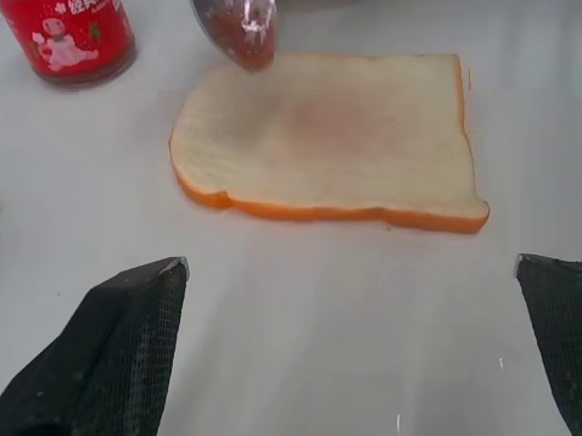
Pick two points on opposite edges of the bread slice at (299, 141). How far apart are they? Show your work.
Physical span ≈ 13.1 cm
Edges: (171, 141), (468, 143)
Span in the image = sqrt((468 - 171)^2 + (143 - 141)^2) = 297 px
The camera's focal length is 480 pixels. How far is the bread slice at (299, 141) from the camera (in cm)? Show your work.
Distance from the camera = focal length * physical span / span in the image = 480 * 13.1 / 297 = 21.2 cm
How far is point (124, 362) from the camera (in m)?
0.069
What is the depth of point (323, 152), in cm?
20.9
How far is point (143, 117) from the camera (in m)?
0.245
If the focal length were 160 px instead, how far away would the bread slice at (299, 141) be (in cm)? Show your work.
Distance from the camera = focal length * physical span / span in the image = 160 * 13.1 / 297 = 7.1 cm
